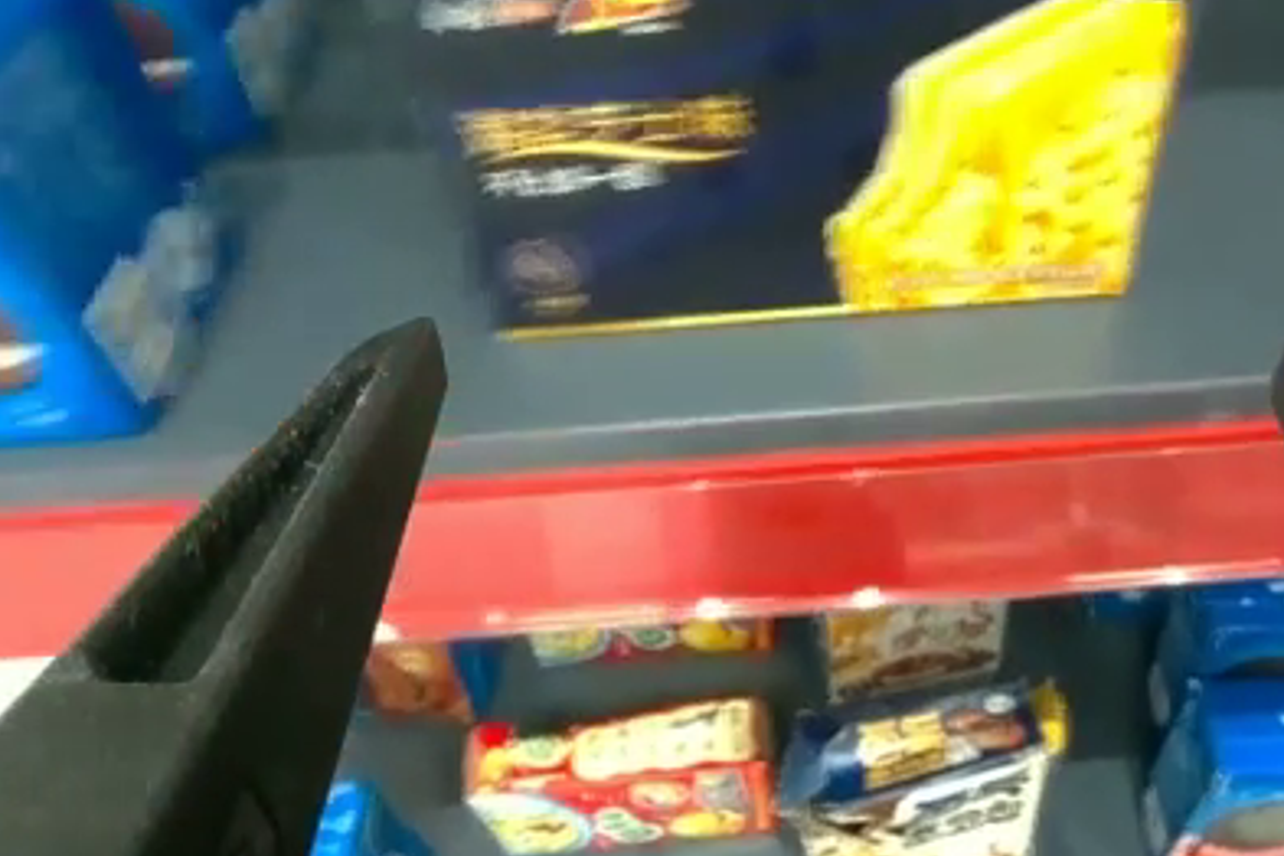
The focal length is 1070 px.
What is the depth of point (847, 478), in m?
0.251
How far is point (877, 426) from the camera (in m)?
0.253
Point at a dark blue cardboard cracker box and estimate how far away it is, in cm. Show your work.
Location: (743, 37)
Endpoints: (421, 104), (1180, 48)
Span in the image = sqrt((1180 - 421)**2 + (104 - 48)**2) = 761 px
Real span ~ 16.2 cm
Depth = focal length * real span / span in the image = 1070 * 16.2 / 761 = 22.8 cm
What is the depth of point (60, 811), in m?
0.067
